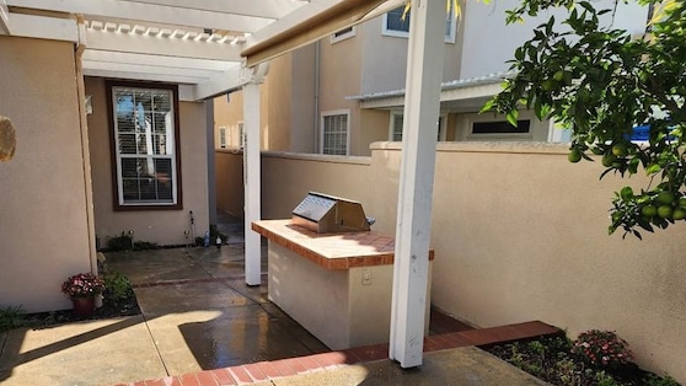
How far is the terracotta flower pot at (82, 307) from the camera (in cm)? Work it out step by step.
Endpoints: (72, 306), (96, 306)
True size ≈ 27.0 cm
Size in pixels = 96 − 72 = 24 px
Focal length ≈ 520 px
Distance = focal length × true size ÷ size in pixels = 520 × 27.0 ÷ 24 = 585.0 cm
